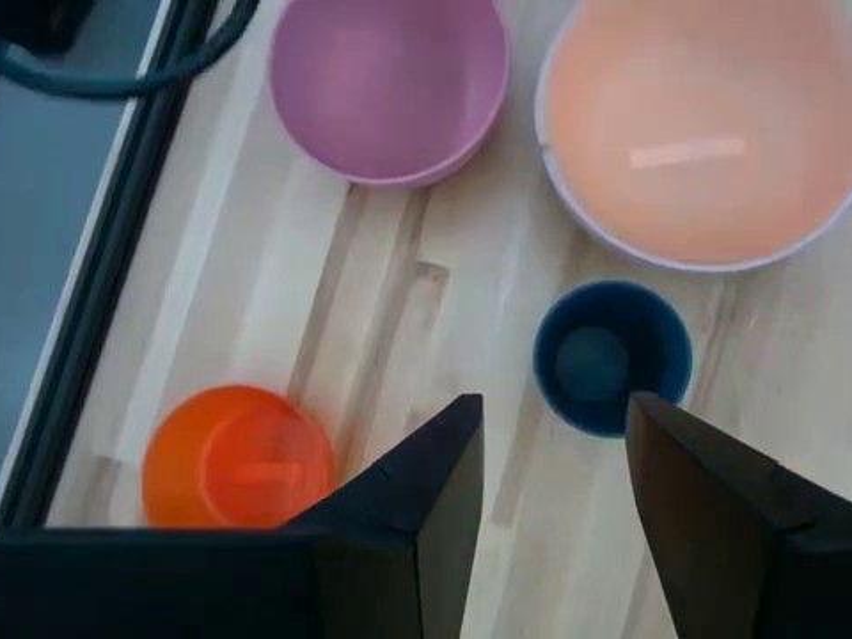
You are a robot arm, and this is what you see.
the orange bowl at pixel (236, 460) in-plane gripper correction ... 19.0 cm left, 17.0 cm down
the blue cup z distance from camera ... 37.6 cm
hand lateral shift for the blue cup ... 6.6 cm right
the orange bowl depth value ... 39.9 cm
